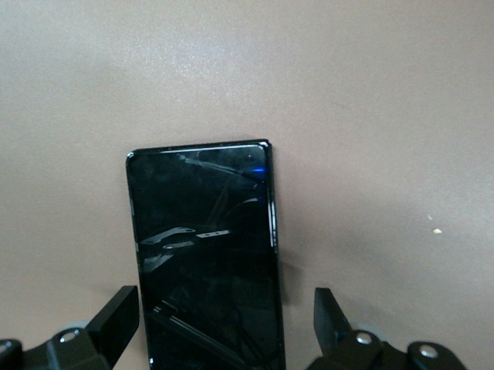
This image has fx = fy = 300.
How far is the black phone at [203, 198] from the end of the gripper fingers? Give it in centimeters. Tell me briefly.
My estimate: 6cm.
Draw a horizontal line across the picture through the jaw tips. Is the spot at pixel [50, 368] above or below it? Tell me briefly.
The spot at pixel [50, 368] appears below the jaw tips in the picture.
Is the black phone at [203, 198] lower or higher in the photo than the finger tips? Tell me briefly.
The black phone at [203, 198] is higher in the photo.
